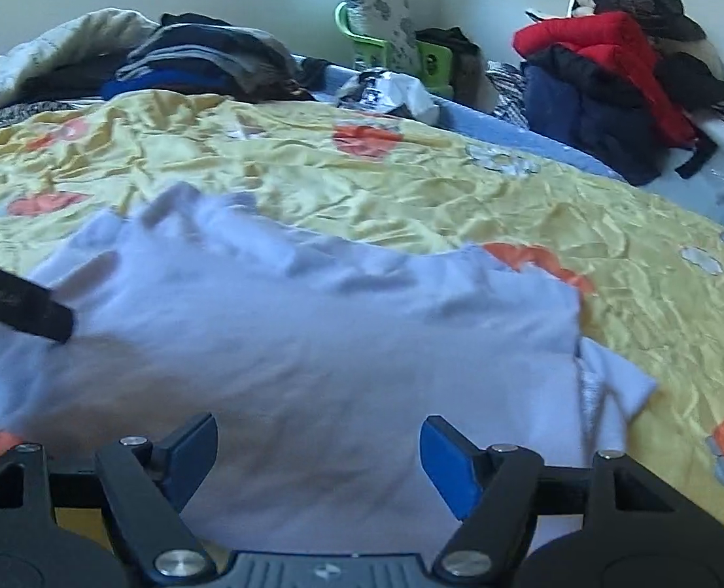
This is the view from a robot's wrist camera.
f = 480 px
Prompt: The spot at (689, 161) is how far from the spot at (187, 312) (inches)?
Response: 65.4

Prompt: Tell me which of the spot at (187, 312) and the spot at (421, 217) sits nearer to the lens.
Response: spot at (187, 312)

Prompt: I'm trying to figure out how much farther back the spot at (689, 161) is than the spot at (248, 52). Any idea (inches)?
Response: 24.6

